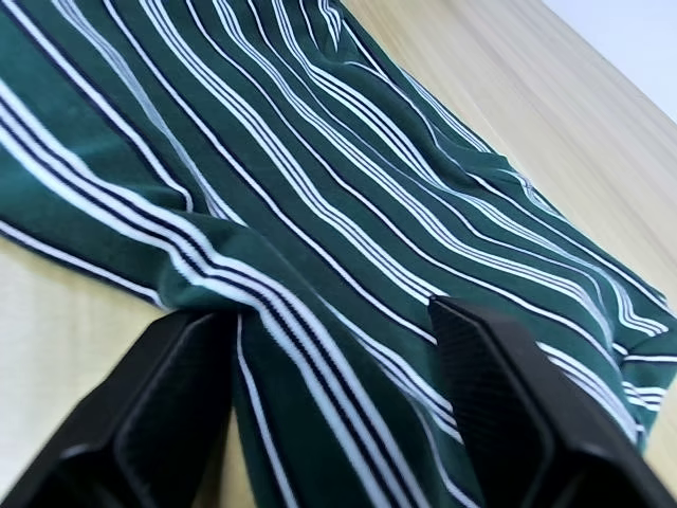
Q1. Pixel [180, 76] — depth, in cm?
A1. about 13.3 cm

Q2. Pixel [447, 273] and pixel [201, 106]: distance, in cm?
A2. about 12.2 cm

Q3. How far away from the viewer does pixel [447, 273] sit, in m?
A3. about 0.134 m

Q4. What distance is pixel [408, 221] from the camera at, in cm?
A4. about 14.1 cm

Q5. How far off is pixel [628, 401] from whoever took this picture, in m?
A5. about 0.129 m

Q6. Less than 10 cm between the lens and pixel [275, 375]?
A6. yes

